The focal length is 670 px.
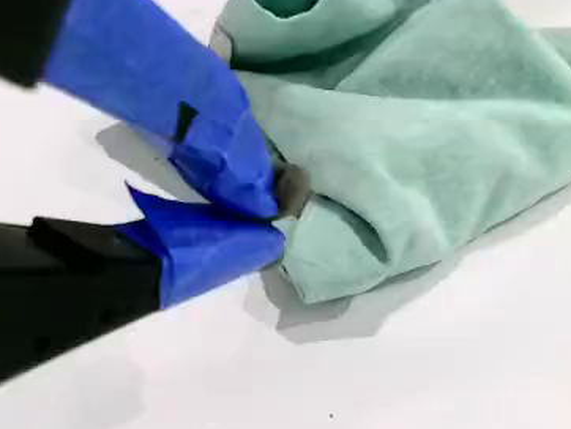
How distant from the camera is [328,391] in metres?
0.163

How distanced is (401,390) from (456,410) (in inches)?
0.56

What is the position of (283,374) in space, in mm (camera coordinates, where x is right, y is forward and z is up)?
(-1, 168, -45)

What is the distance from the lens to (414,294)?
0.188 metres

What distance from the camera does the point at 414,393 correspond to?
161 mm

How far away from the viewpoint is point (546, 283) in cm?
18.9

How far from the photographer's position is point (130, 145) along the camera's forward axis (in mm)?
255

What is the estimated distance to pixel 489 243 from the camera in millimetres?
204

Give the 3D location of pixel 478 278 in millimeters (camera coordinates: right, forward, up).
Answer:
(56, 192, -20)

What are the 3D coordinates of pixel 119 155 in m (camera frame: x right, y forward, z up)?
(-0.059, 0.250, 0.023)

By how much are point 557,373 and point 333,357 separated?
5.6 cm

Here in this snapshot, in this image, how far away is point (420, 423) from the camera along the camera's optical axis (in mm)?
154

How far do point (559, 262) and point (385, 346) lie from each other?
6.4cm

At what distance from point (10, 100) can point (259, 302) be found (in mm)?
163

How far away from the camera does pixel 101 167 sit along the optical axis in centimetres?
24.4

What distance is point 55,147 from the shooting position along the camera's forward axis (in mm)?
258
